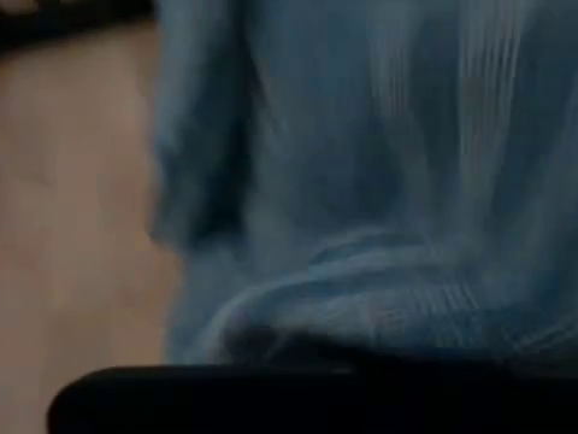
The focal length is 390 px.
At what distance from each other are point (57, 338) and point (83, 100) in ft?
0.85

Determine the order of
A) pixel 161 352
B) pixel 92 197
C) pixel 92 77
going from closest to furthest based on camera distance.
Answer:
pixel 161 352 < pixel 92 197 < pixel 92 77

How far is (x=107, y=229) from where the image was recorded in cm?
32.2

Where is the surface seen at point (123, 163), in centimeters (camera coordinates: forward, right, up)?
(36.3, -14.6, 4.8)

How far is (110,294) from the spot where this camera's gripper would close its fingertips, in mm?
235

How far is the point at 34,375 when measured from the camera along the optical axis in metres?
0.26

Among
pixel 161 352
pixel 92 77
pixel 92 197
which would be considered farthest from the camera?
pixel 92 77

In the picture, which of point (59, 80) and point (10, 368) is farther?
point (59, 80)

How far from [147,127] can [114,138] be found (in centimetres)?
3.1

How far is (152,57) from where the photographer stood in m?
0.46

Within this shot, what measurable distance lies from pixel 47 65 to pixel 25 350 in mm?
348

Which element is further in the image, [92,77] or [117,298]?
[92,77]

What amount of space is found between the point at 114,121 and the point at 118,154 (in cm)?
5.1

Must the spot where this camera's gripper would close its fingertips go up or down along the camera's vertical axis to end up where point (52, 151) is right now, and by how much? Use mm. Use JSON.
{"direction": "up", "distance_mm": 80}

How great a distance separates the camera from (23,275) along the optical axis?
1.007 ft

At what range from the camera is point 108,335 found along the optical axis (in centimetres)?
26.9

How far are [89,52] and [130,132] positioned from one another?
170mm

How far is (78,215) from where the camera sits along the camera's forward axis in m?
0.34

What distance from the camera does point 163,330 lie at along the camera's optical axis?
0.869 ft

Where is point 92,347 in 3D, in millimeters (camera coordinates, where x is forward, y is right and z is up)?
(266, -127, -85)

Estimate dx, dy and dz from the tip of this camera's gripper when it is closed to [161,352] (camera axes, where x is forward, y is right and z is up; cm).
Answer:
(14.9, -10.2, -6.7)

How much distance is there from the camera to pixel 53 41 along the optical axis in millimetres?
508

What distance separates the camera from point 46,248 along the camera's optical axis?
0.32 metres

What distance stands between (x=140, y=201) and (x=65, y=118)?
0.15m

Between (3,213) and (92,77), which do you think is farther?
(92,77)

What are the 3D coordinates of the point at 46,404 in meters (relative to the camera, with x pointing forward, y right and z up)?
(0.249, -0.145, -0.113)
